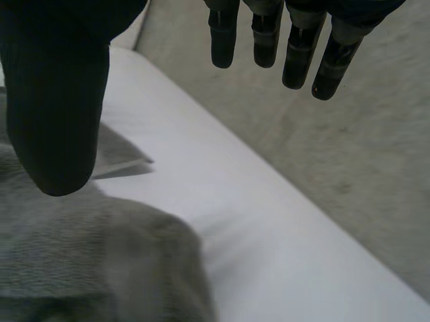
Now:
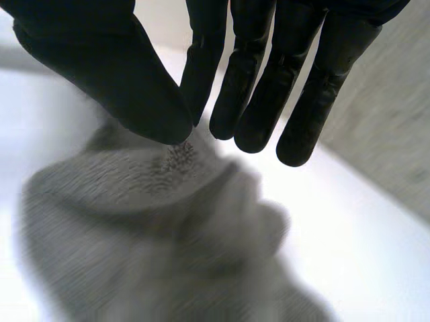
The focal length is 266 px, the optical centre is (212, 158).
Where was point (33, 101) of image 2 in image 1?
out of view
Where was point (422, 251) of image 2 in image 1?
[337, 266]
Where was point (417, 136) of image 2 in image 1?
[343, 150]
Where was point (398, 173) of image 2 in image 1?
[326, 185]
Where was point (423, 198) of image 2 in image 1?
[347, 210]
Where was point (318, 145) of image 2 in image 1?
[255, 154]
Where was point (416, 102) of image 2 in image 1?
[342, 116]
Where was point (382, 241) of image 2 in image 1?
[298, 261]
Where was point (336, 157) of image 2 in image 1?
[271, 167]
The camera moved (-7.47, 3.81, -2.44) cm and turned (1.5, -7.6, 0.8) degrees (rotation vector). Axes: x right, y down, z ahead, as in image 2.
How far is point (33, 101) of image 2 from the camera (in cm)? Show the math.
Same point in image 1: out of view, so can't triangulate
Estimated depth ≈ 36.6 cm
